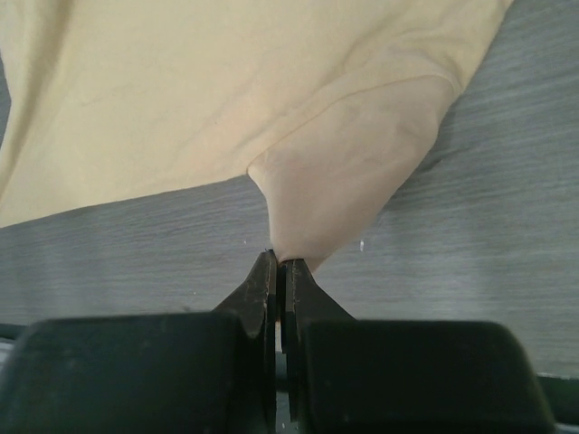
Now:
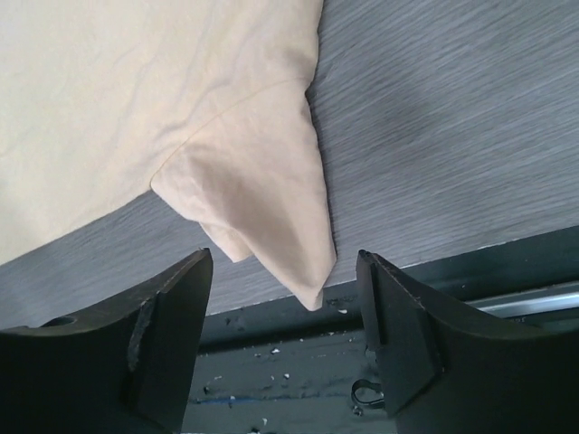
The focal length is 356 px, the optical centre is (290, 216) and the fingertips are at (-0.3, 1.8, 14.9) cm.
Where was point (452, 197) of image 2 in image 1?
[526, 318]
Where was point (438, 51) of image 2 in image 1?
[553, 180]
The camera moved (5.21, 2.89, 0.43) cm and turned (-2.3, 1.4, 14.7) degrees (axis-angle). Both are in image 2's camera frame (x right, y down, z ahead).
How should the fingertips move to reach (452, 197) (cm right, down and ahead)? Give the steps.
Match in image 1: (526, 318)
Lens distortion: small
With the camera's turn undone = (526, 318) rotated by (2.3, -1.4, -14.7) degrees = (528, 241)
Disparity in x = 528 - 452 = 76 px
Pixels from centre = 528 - 290 = 238 px
Depth = (focal length * move right - pixels from centre * move ahead) / disparity = (356 * 5.21 - 238 * 0.43) / 76 = (1854.76 - 102.34) / 76 = 1752.42 / 76 = 23.1 cm
Right of the camera = (x - centre x) * depth / focal length = (452 - 290) * 23.1 / 356 = 10.5 cm
Down from the camera = (y - centre y) * depth / focal length = (197 - 216) * 23.1 / 356 = -1.2 cm
Offset = (right, down, depth) - fingertips = (10.5, -1.2, 23.1) - (-0.3, 1.8, 14.9) = (10.8, -3.0, 8.2) cm
If I closed now, would that point be between the fingertips? no
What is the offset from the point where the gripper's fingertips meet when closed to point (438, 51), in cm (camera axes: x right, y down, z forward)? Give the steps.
Match in image 1: (553, 180)
Lens distortion: small
With the camera's turn undone = (553, 180) rotated by (2.3, -1.4, -14.7) degrees = (523, 102)
Disparity in x = 523 - 438 = 85 px
Pixels from centre = 523 - 290 = 233 px
Depth = (focal length * move right - pixels from centre * move ahead) / disparity = (356 * 5.21 - 233 * 0.43) / 85 = (1854.76 - 100.19) / 85 = 1754.57 / 85 = 20.6 cm
Right of the camera: about 8.6 cm
Down from the camera: about -9.7 cm
Offset = (right, down, depth) - fingertips = (8.6, -9.7, 20.6) - (-0.3, 1.8, 14.9) = (8.9, -11.5, 5.7) cm
If I closed now, would that point be between the fingertips? no
